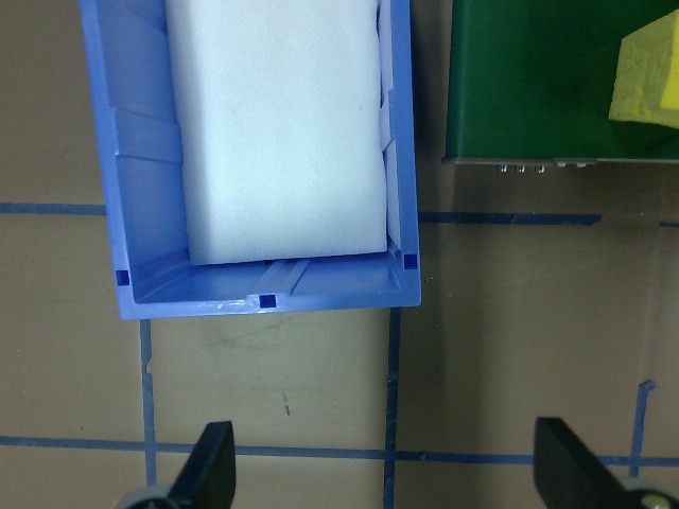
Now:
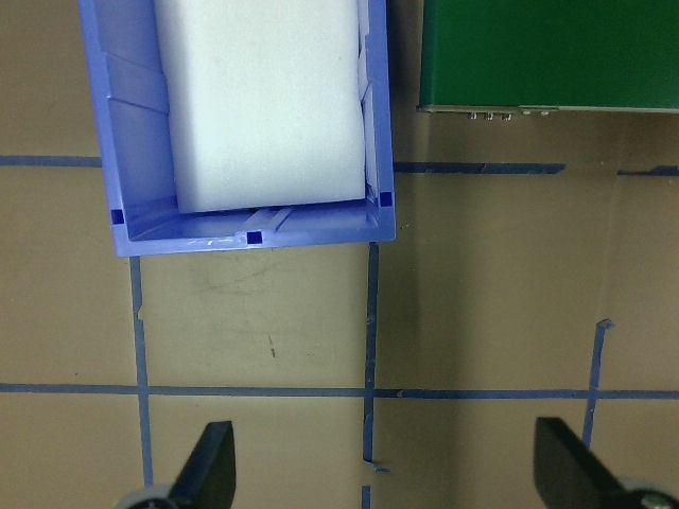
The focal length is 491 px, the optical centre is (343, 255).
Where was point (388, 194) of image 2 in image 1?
[413, 256]
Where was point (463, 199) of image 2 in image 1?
[491, 252]
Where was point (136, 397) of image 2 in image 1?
[143, 453]
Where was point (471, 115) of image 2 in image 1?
[501, 167]
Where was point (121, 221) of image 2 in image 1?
[126, 282]
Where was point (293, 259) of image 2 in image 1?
[309, 312]
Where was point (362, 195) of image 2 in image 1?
[383, 248]
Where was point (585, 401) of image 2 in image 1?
[626, 468]
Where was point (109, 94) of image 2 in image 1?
[117, 151]
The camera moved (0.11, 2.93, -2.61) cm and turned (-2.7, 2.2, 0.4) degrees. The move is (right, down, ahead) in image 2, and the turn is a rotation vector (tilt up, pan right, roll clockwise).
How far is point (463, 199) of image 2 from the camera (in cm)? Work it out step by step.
In image 1: (491, 252)
Lens distortion: small
With the camera's turn undone = (491, 252) rotated by (2.7, -2.2, -0.4) degrees = (471, 228)
Disparity in y = 228 - 199 = 29 px
Pixels from centre = 228 - 255 = -27 px
Depth = (focal length * move down - pixels from centre * move ahead) / disparity = (491 * 2.93 - (-27) * (-2.61)) / 29 = (1438.63 - 70.47) / 29 = 1368.16 / 29 = 47.2 cm
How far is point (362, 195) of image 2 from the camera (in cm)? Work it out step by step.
In image 1: (383, 248)
Lens distortion: small
With the camera's turn undone = (383, 248) rotated by (2.7, -2.2, -0.4) degrees = (364, 225)
Disparity in y = 225 - 195 = 30 px
Pixels from centre = 225 - 255 = -30 px
Depth = (focal length * move down - pixels from centre * move ahead) / disparity = (491 * 2.93 - (-30) * (-2.61)) / 30 = (1438.63 - 78.3) / 30 = 1360.33 / 30 = 45.3 cm
